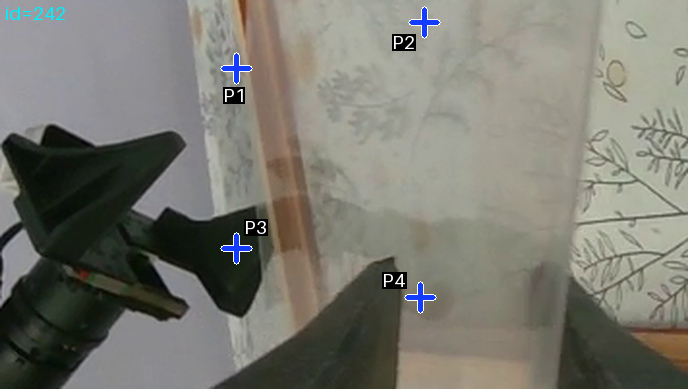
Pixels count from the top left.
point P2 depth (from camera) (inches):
12.5
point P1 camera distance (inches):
23.3
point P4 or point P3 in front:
point P4
